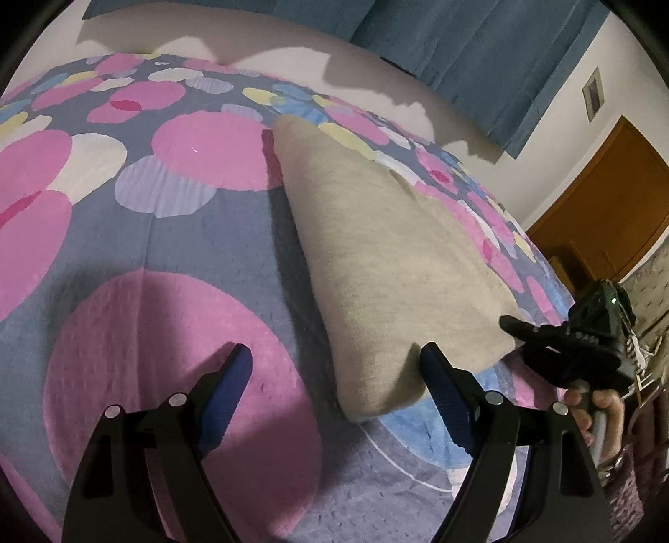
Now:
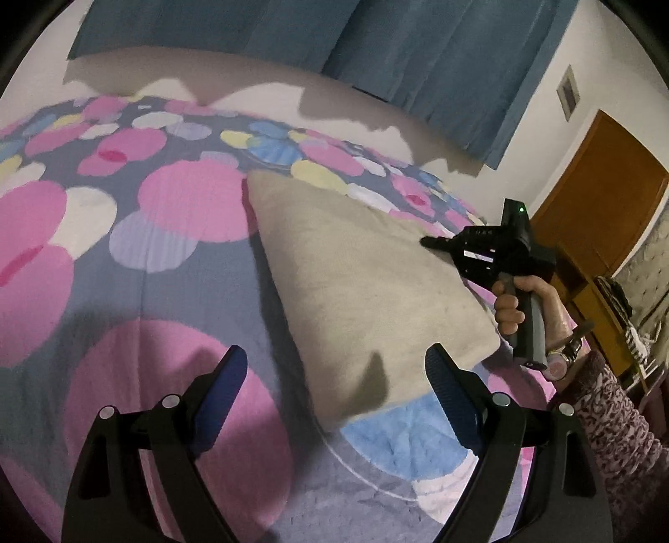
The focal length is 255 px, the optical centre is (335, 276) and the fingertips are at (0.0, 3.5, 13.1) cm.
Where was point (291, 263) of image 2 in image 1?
[317, 219]
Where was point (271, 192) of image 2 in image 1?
[296, 138]
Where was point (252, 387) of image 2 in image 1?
[274, 360]
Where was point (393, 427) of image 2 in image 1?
[429, 409]
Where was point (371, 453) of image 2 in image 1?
[408, 438]
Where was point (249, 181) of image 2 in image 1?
[274, 128]
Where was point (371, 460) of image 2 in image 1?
[408, 446]
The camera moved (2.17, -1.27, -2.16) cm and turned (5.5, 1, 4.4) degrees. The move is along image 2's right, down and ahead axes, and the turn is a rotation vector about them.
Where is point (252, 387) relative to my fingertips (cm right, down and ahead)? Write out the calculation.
In image 1: (274, 360)
Lens distortion: too large to triangulate
Estimated depth ≈ 13.2 cm
Right of the camera ≈ -4.8 cm
Down from the camera ≈ 6.5 cm
Offset = (right, down, depth) - fingertips = (-4.8, 6.5, 13.2) - (0.0, 3.5, 13.1) = (-4.8, 3.0, 0.1) cm
Between the fingers? no
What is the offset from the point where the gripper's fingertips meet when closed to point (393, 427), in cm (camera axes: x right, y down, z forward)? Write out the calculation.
In image 1: (429, 409)
Lens distortion: too large to triangulate
Estimated depth ≈ 14.4 cm
Right of the camera ≈ 3.9 cm
Down from the camera ≈ 10.0 cm
Offset = (right, down, depth) - fingertips = (3.9, 10.0, 14.4) - (0.0, 3.5, 13.1) = (3.9, 6.5, 1.3) cm
Between the fingers? no
